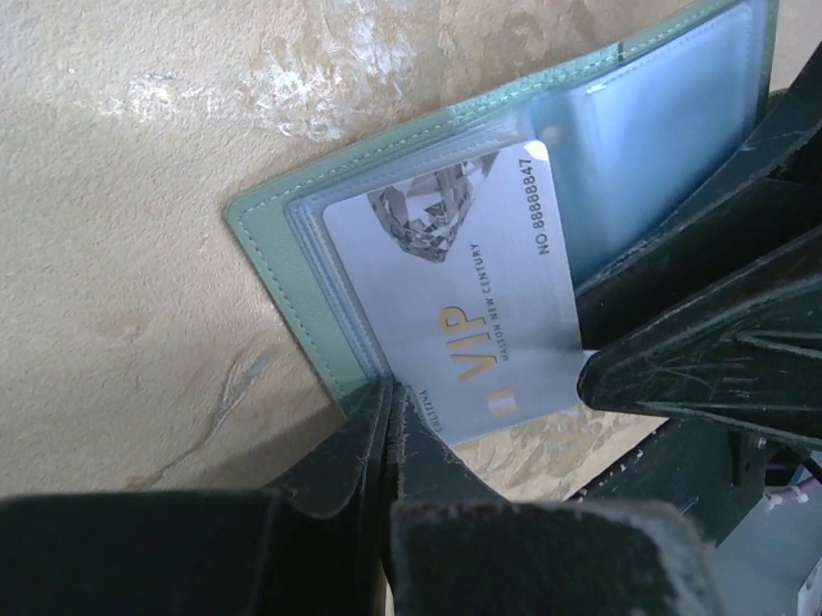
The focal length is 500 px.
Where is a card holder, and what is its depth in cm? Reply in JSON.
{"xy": [637, 118], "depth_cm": 13.0}
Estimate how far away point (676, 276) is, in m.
0.136
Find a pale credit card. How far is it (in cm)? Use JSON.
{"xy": [452, 250], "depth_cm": 13.1}
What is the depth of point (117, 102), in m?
0.101
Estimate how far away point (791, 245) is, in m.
0.107
